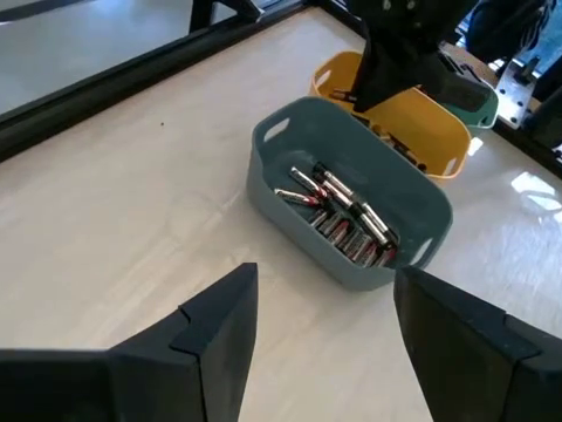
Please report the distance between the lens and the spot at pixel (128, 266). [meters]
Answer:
Approx. 0.254 m.
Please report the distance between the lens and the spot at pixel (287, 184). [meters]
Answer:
Approx. 0.332 m.
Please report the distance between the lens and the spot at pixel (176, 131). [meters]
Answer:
Approx. 0.332 m.
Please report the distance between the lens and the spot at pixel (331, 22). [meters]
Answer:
Approx. 0.529 m.
